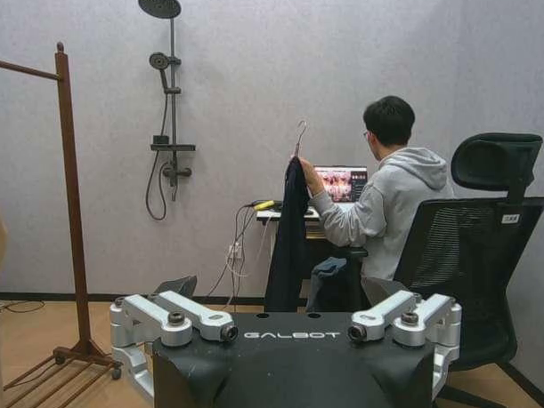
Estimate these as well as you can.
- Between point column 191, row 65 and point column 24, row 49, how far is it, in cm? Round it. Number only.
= 112
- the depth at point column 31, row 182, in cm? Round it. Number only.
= 237
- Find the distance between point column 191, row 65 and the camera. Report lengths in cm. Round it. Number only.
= 223
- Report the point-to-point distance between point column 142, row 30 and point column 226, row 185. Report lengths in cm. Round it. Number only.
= 113
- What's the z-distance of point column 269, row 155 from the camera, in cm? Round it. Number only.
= 230
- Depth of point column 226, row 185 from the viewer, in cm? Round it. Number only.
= 233
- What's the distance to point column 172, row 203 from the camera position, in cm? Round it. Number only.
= 236
